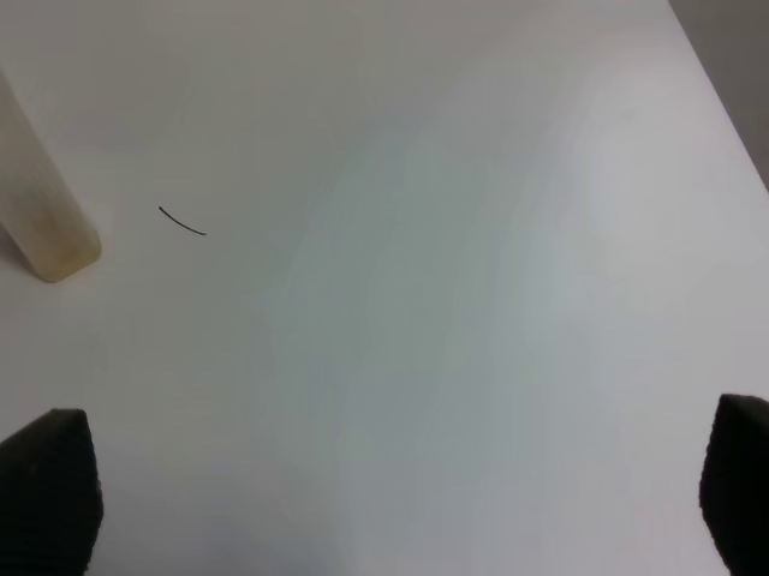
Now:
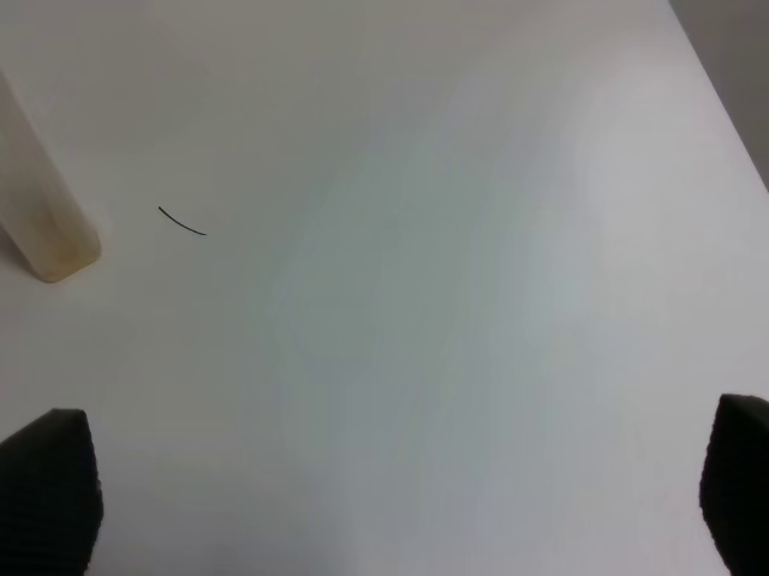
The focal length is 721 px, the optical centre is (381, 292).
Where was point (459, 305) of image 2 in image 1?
[459, 305]
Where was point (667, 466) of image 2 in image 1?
[666, 466]
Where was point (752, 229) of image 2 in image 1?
[752, 230]
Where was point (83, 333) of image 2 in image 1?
[83, 332]
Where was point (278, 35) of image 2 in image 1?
[278, 34]
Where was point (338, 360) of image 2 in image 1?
[338, 360]
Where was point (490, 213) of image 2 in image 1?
[490, 213]
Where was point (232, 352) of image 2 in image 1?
[232, 352]
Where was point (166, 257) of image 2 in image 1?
[166, 257]
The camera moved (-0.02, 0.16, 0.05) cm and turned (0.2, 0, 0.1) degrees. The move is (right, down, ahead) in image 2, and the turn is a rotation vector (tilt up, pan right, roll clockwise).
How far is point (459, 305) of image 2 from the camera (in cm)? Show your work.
In image 1: (459, 305)
Lens distortion: small
With the camera's turn undone = (459, 305) rotated by (-0.2, 0, -0.1) degrees = (459, 307)
Shift in y = 307 - 305 = 2 px, too small to triangulate
Depth by eye ≈ 42.1 cm
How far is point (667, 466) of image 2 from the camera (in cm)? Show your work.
In image 1: (666, 466)
Lens distortion: small
With the camera's turn undone = (666, 466) rotated by (-0.2, 0, -0.1) degrees = (667, 468)
Shift in y = 468 - 466 = 2 px, too small to triangulate
Depth by eye ≈ 36.8 cm
